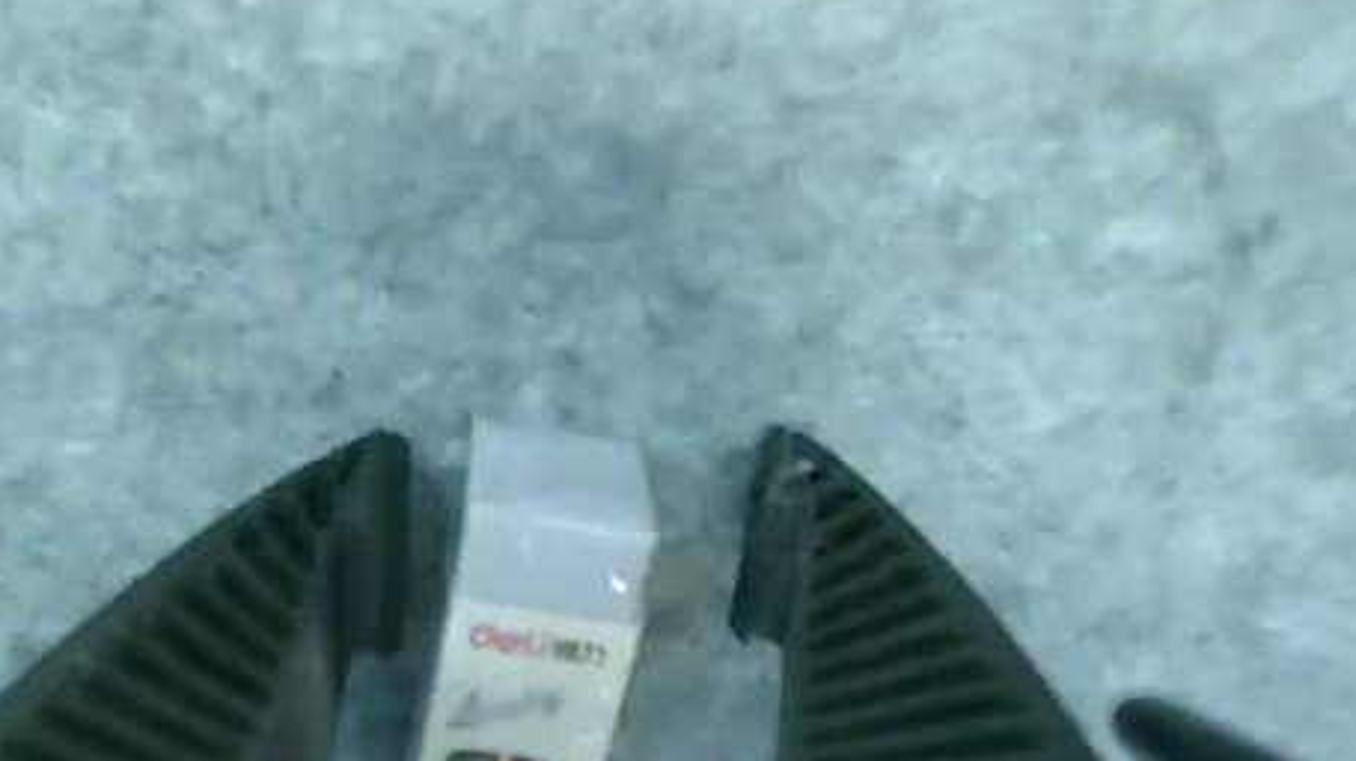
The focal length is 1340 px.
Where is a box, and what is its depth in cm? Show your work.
Pixel: (530, 703)
Opposite edges: (434, 676), (621, 711)
Apparent size = sqrt((621 - 434)^2 + (711 - 676)^2) = 190 px
Physical size ≈ 1.5 cm
Depth = focal length * physical size / apparent size = 1340 * 1.5 / 190 = 10.6 cm
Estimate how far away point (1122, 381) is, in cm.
11.7
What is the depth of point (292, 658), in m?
0.096
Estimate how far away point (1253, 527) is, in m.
0.122
